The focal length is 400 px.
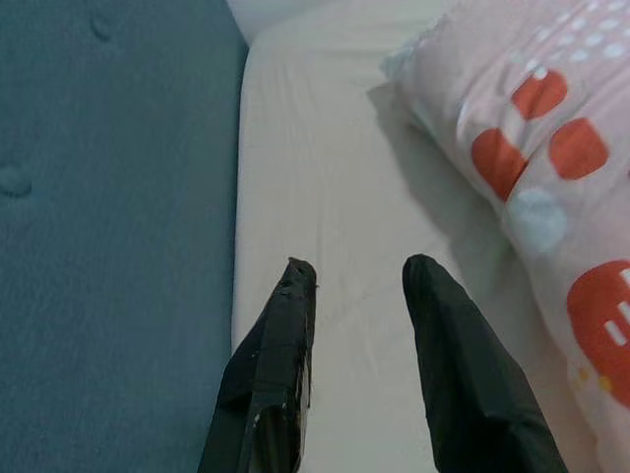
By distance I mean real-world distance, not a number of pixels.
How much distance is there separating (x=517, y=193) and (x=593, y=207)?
53mm

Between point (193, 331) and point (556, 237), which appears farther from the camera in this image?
point (193, 331)

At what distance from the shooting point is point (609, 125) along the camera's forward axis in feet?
0.931

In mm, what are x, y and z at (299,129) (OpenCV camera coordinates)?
(-30, -170, 646)

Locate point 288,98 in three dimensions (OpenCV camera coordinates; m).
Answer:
(-0.051, -0.240, 0.698)

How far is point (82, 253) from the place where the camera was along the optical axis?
335mm

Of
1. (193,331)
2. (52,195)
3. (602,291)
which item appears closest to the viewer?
(602,291)

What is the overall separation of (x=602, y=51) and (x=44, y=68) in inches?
18.15

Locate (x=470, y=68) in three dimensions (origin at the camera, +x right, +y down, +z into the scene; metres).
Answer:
(0.149, -0.163, 0.389)

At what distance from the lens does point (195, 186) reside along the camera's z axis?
1.769 feet

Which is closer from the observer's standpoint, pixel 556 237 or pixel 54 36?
pixel 556 237

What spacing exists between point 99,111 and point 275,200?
256 mm

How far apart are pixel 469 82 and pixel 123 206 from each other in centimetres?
35.7

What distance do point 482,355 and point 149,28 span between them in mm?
577

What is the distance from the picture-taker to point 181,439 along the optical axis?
0.398 meters

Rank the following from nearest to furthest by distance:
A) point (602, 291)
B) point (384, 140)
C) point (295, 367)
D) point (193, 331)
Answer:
point (295, 367) → point (602, 291) → point (193, 331) → point (384, 140)

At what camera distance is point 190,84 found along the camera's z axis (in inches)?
23.14

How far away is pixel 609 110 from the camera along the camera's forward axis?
0.288 meters

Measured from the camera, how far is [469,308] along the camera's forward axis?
7.8cm

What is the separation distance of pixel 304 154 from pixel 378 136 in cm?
11.5

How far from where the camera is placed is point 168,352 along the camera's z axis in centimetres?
40.8

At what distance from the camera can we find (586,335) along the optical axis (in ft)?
0.835

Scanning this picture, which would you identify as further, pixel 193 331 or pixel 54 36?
pixel 193 331
